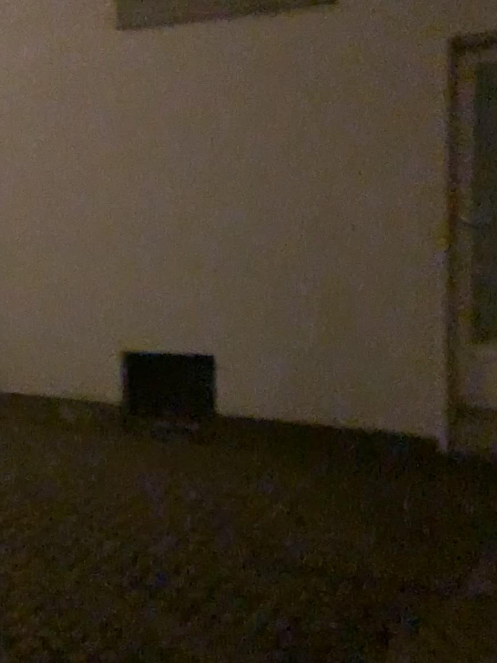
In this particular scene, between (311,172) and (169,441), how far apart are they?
5.35ft

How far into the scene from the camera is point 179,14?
16.0 feet

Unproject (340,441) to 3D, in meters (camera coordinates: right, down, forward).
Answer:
(0.49, 0.58, 4.86)

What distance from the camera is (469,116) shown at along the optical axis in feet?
15.3

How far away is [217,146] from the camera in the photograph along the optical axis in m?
4.92

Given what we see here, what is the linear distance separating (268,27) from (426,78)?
0.89 m

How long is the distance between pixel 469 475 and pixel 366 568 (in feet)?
3.65

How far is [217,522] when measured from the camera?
406 cm

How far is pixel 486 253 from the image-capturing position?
475cm

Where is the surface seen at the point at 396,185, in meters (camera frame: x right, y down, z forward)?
(0.75, -0.74, 4.62)

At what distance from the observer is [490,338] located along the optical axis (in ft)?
15.7

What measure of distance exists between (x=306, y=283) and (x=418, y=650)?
7.31 feet

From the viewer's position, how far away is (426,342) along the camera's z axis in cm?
467

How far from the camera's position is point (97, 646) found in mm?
3058

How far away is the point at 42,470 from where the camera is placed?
4663 millimetres

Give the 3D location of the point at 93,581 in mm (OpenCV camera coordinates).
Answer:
(-610, 983, 3566)
